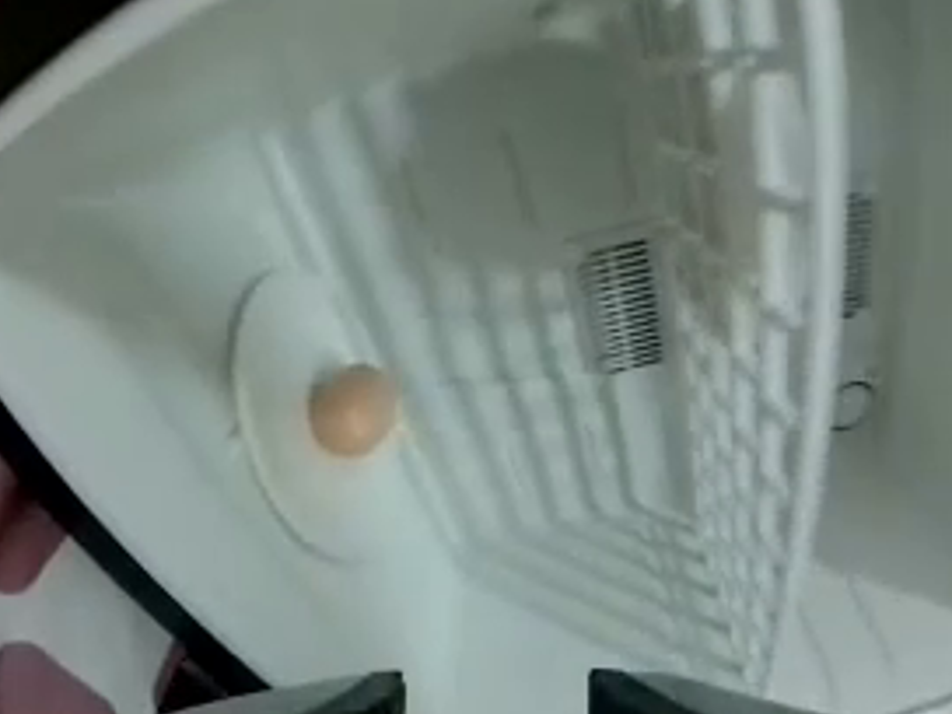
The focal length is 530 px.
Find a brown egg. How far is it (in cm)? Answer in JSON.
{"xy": [351, 414], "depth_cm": 25.8}
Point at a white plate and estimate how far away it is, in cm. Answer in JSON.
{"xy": [271, 456], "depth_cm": 22.5}
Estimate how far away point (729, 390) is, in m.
0.22
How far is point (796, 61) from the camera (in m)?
0.09
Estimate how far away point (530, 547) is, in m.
0.42
